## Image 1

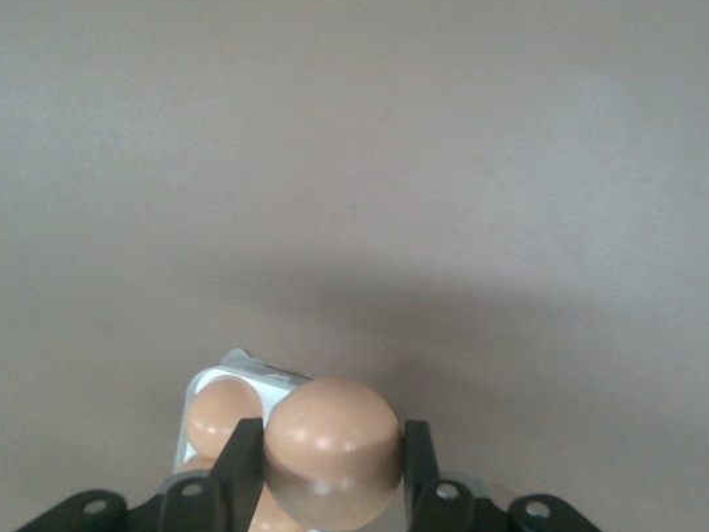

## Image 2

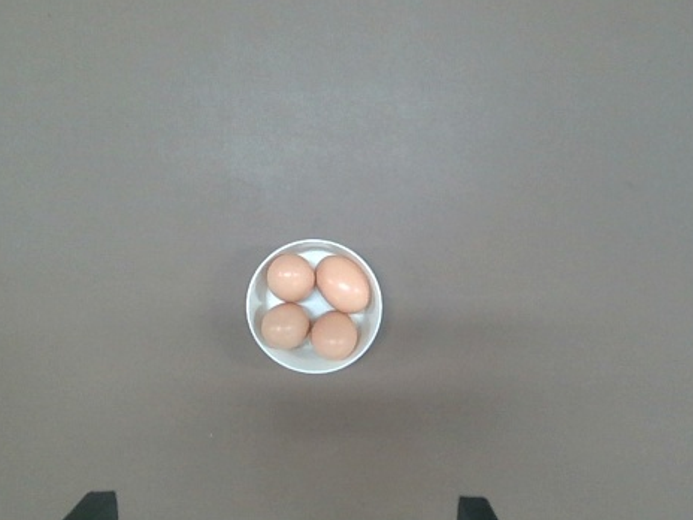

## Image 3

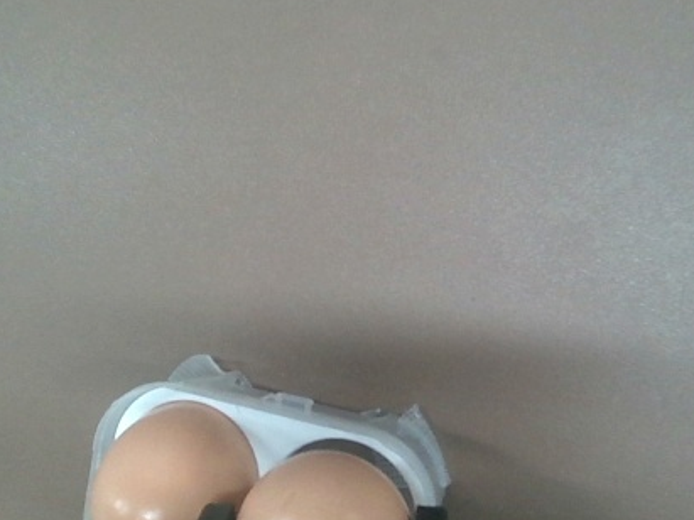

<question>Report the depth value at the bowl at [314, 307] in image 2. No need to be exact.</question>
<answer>about 21 inches</answer>
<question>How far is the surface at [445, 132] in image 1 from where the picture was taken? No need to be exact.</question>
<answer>about 12 inches</answer>
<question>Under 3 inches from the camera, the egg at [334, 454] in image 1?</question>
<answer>no</answer>
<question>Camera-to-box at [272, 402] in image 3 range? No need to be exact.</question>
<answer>about 7 inches</answer>
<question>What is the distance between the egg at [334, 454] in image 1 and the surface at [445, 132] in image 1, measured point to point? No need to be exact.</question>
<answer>about 9 inches</answer>
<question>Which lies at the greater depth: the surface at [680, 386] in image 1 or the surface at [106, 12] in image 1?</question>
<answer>the surface at [106, 12] in image 1</answer>
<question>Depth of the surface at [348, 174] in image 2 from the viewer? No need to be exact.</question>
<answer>about 21 inches</answer>
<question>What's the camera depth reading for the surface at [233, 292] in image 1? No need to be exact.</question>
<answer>about 14 inches</answer>
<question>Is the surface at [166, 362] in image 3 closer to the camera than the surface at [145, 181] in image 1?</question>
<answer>yes</answer>
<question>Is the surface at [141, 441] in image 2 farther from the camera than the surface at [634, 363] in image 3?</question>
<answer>yes</answer>
